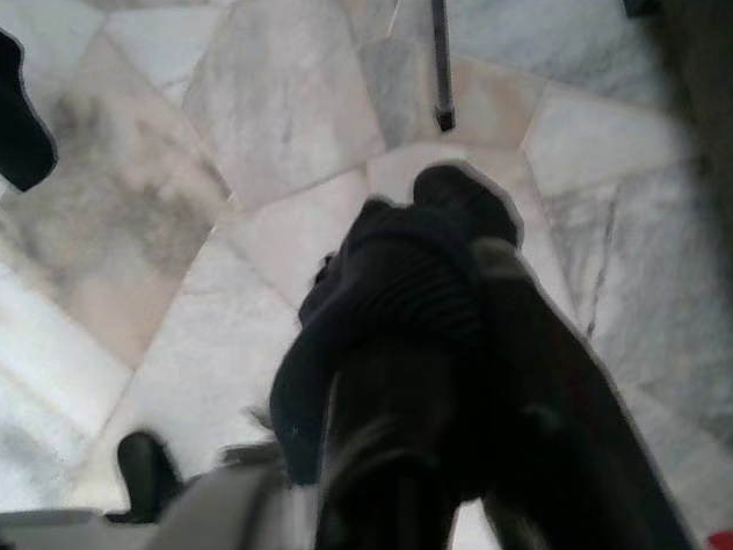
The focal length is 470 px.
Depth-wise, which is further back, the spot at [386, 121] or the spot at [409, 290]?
The spot at [386, 121]
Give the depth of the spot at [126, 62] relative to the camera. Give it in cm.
68.0 centimetres
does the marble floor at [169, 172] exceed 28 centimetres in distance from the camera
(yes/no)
Yes
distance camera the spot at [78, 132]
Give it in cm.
67.5 centimetres
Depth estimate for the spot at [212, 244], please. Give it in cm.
66.5 centimetres
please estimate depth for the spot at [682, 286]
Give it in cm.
66.2 centimetres
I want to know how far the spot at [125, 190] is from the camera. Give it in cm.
67.0 centimetres
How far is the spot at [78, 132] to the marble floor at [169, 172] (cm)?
14.7 centimetres
